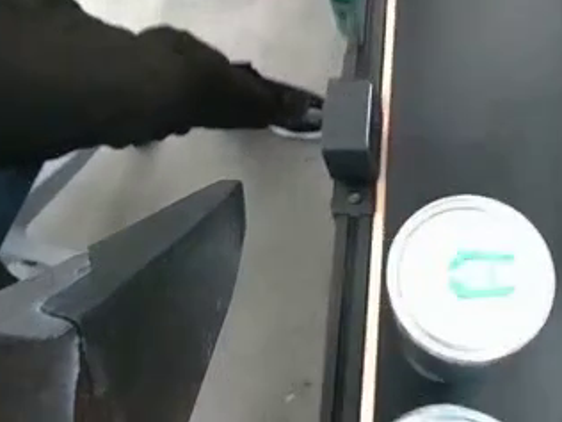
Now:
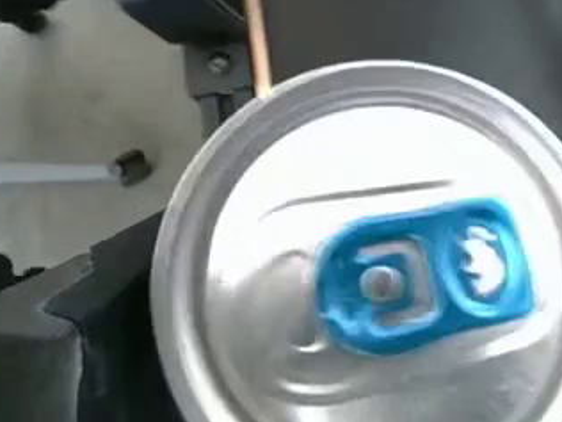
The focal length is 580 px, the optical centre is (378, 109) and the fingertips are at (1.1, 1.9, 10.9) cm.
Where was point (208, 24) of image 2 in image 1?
[360, 172]
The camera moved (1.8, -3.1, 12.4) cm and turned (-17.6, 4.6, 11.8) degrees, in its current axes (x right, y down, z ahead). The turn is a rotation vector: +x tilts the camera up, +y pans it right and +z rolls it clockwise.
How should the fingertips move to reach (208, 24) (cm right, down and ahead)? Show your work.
Match in image 1: (360, 172)
Lens distortion: small
Corrected for the turn = (360, 172) rotated by (17.6, -4.6, -11.8) degrees = (307, 0)
Disparity in x = 307 - 208 = 99 px
Pixels from centre = 307 - 378 = -71 px
Depth = (focal length · move right - pixels from centre · move ahead) / disparity = (580 · 1.8 - (-71) · 12.4) / 99 = (1044 - (-880.4)) / 99 = 1924.4 / 99 = 19.4 cm
Right of the camera = (x - centre x) · depth / focal length = (208 - 378) · 19.4 / 580 = -5.7 cm
Down from the camera = (y - centre y) · depth / focal length = (24 - 109) · 19.4 / 580 = -2.8 cm
Offset = (right, down, depth) - fingertips = (-5.7, -2.8, 19.4) - (1.1, 1.9, 10.9) = (-6.8, -4.7, 8.5) cm
Between the fingers? no
